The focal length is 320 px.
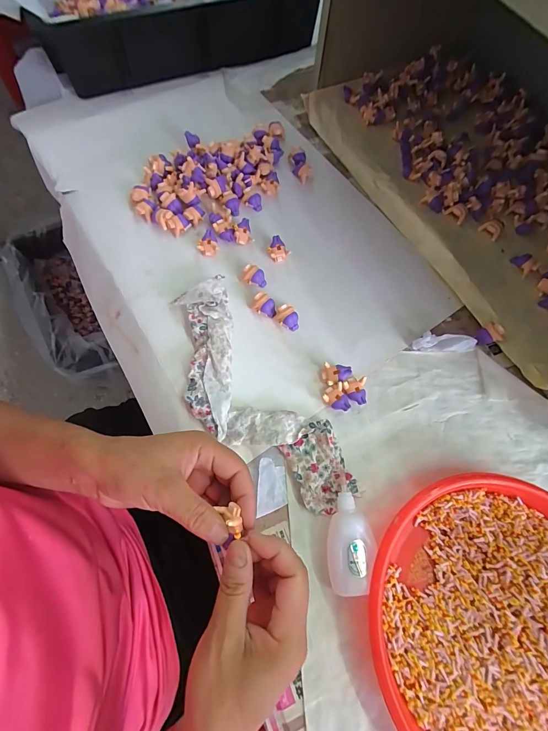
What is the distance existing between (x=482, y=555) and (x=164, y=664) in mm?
325

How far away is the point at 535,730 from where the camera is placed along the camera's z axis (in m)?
0.251

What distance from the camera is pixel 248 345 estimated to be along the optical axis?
374 millimetres

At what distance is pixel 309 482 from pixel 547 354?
0.317 m

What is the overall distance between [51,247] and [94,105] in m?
0.804

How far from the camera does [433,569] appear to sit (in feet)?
0.974

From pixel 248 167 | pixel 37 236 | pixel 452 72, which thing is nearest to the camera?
pixel 248 167

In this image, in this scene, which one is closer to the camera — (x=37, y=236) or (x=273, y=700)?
(x=273, y=700)

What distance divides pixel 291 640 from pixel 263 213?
0.452m

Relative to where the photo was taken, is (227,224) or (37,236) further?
(37,236)

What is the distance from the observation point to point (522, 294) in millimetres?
410

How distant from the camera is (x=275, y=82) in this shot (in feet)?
1.665

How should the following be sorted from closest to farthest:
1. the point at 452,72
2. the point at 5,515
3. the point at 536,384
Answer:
the point at 5,515
the point at 536,384
the point at 452,72

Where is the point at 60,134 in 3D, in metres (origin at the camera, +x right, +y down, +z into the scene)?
(-0.313, -0.339, 0.473)

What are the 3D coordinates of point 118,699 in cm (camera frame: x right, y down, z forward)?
(-13.4, 28.8, 27.8)

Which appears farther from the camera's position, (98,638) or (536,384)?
(536,384)

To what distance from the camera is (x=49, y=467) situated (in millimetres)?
254

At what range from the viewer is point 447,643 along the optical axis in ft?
0.877

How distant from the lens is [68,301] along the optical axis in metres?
1.102

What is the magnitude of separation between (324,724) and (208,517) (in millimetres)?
195

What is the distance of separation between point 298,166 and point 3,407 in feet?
1.517

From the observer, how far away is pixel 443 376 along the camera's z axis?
0.371 meters

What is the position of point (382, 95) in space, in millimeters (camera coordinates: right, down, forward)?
(168, -417, 499)
